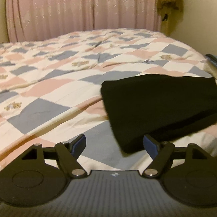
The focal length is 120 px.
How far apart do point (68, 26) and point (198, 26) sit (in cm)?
196.7

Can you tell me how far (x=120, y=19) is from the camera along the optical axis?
1.569 m

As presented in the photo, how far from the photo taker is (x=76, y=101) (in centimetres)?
31.9

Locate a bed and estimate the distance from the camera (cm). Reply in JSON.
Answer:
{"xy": [54, 103], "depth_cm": 31.7}

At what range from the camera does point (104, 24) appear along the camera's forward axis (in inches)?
62.65

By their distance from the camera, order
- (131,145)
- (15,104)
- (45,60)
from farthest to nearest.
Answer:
(45,60) → (15,104) → (131,145)

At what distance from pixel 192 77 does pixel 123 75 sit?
0.249 metres

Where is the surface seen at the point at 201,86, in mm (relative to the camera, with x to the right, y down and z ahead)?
(300, -70, 316)

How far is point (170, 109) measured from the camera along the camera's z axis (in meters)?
0.264

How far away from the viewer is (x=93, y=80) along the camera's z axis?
404 millimetres

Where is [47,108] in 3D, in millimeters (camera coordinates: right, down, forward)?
(-163, 0, 305)

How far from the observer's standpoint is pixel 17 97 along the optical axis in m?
0.366

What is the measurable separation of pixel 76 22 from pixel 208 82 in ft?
6.129

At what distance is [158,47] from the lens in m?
0.666

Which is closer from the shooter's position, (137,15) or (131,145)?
(131,145)

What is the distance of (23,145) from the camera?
0.746 ft

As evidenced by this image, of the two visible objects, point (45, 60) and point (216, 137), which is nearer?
point (216, 137)

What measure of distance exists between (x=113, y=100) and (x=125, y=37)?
897 millimetres
